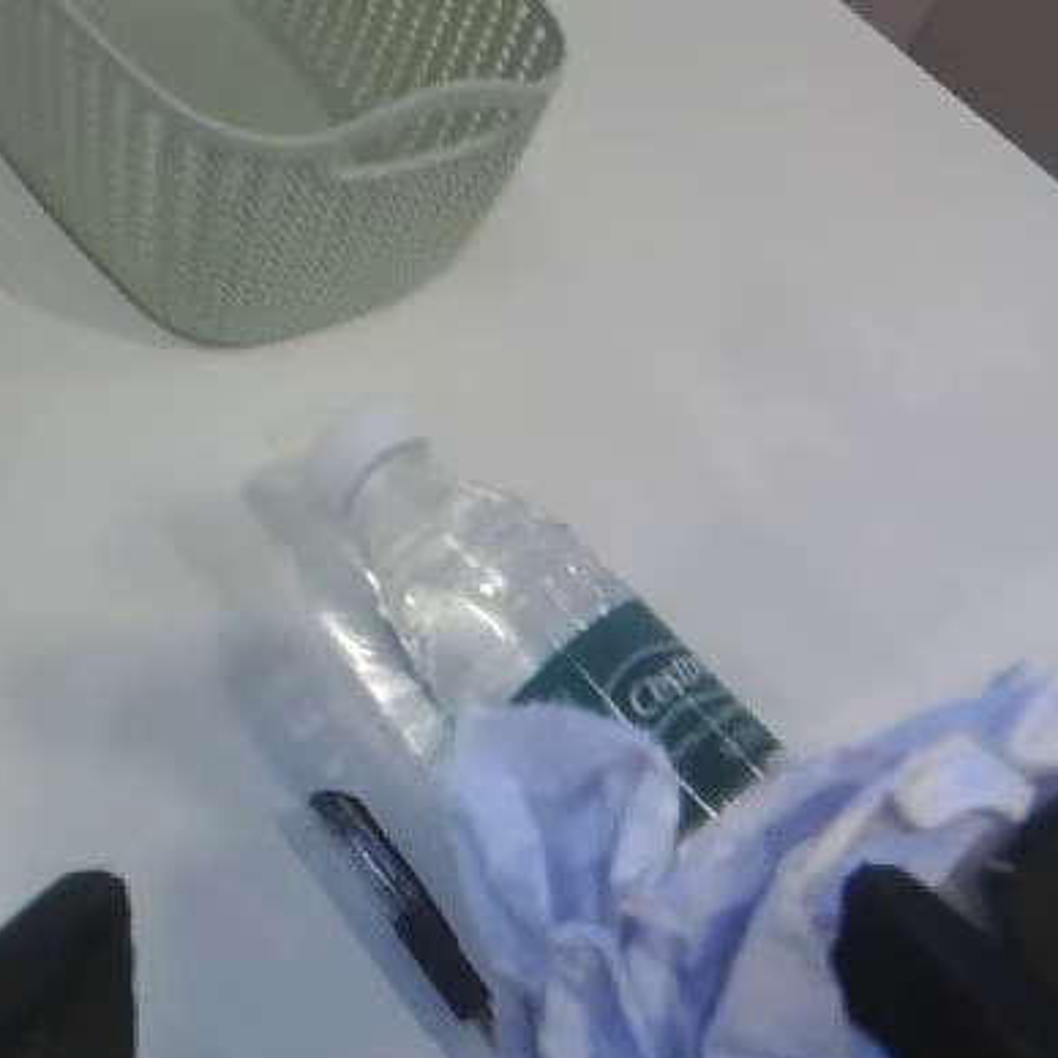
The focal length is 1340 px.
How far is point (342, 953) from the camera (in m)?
0.332
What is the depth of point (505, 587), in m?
0.354
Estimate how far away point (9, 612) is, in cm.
35.8
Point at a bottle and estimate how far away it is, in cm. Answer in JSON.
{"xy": [503, 606], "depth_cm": 35.3}
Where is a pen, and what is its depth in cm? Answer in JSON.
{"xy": [394, 884], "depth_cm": 34.0}
